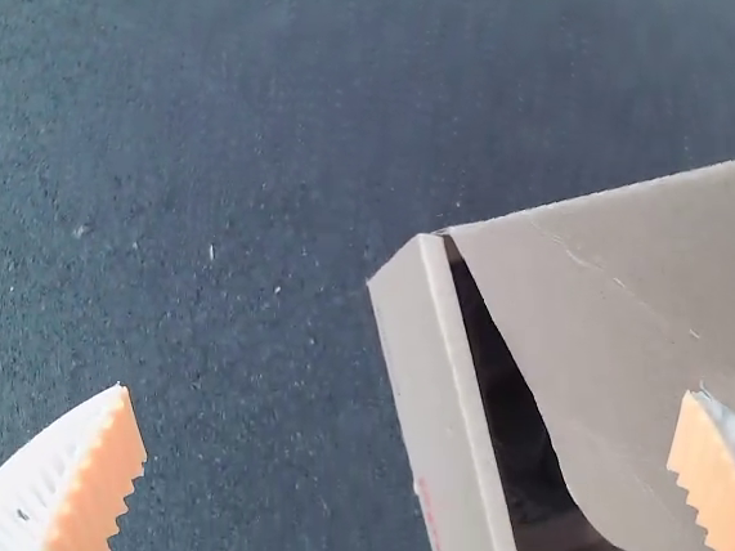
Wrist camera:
What's the camera's distance to the spot at (49, 303), in cm?
Answer:
about 23.9 centimeters
Which is nearer to us in this shot, the spot at (433, 246) or the spot at (653, 45)?
Answer:
the spot at (433, 246)
Which is the far one, the spot at (336, 213) or the spot at (689, 254)?
Answer:
the spot at (336, 213)
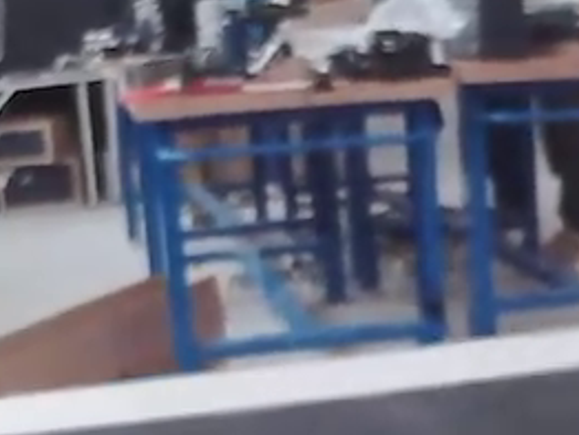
What's the camera's distance to the spot at (328, 228), in cm?
Answer:
about 442.7 centimeters
Which is nearer to us in this shot, the spot at (25, 290) or the spot at (485, 71)?
Answer:
the spot at (485, 71)
Which is the far one, the spot at (104, 266) or the spot at (16, 168)?
Answer:
the spot at (16, 168)
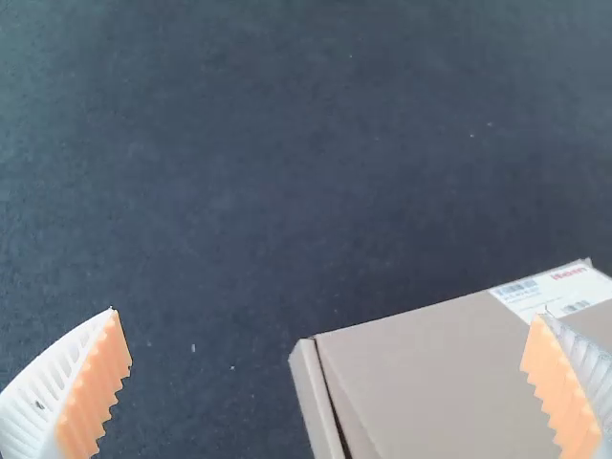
What's the camera's distance to the spot at (114, 305), in cm?
Answer:
about 31.8 centimeters
Which is nearer to us in this shot, the spot at (563, 389) or the spot at (112, 278)?
Answer:
the spot at (563, 389)
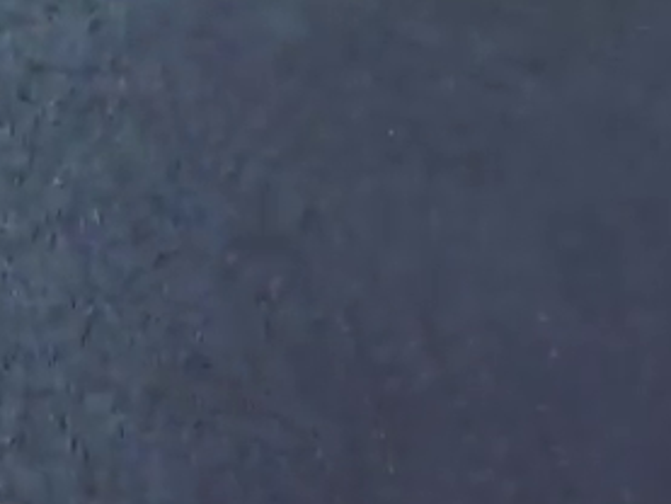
What's the camera's distance to the spot at (643, 180), in cm?
Answer:
about 30.2 centimeters
